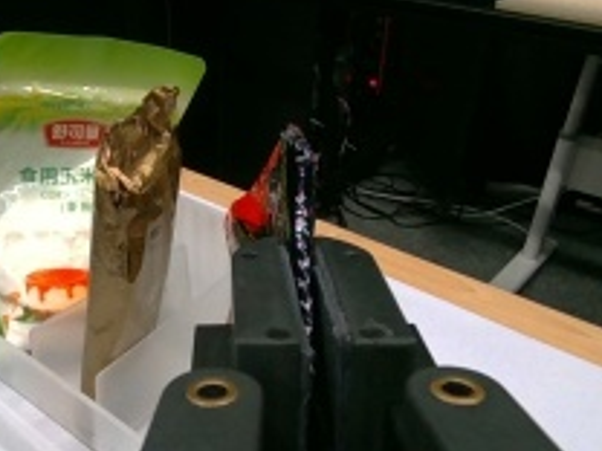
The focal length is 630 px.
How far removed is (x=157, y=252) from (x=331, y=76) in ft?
5.661

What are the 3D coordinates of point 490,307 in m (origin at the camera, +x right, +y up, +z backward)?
(0.153, -0.068, -0.527)

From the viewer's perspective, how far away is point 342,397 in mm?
78

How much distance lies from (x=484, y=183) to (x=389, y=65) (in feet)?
1.682

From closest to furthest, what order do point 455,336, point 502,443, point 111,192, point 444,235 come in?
point 502,443
point 111,192
point 455,336
point 444,235

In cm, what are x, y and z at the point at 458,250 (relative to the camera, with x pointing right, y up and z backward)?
(45.2, -7.3, -187.4)

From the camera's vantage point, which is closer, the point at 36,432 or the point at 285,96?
the point at 36,432

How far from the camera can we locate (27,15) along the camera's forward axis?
1.398 m

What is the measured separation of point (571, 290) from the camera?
68.24 inches

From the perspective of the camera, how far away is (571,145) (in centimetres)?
165.3

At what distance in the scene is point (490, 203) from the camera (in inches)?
83.22

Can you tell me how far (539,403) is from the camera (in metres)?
0.408

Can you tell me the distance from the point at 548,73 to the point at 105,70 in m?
1.833

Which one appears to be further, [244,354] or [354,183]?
[354,183]

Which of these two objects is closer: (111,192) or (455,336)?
(111,192)

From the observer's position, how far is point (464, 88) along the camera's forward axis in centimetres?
176.0

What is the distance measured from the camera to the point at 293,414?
0.077 m

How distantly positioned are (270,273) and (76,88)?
321 millimetres

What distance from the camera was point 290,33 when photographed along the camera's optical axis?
1.715 m

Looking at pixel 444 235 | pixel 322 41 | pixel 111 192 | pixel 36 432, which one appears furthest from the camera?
pixel 444 235

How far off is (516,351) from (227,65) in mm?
1532

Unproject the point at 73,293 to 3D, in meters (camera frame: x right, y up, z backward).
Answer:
(-0.140, -0.042, -0.376)

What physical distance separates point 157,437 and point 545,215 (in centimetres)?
179.8
